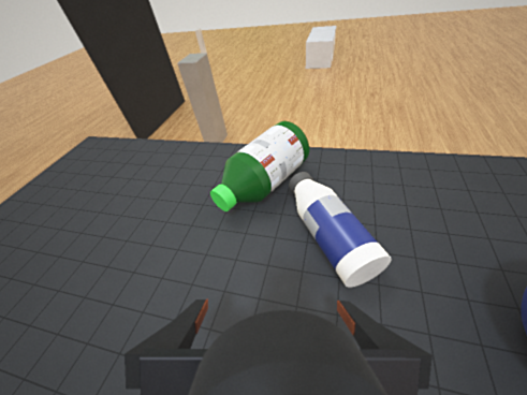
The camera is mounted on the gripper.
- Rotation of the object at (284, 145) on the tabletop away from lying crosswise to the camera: 50 deg
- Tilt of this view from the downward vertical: 46 deg
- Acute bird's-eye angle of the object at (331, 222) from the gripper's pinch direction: 69 deg
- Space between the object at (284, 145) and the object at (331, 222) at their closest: 1.3 cm
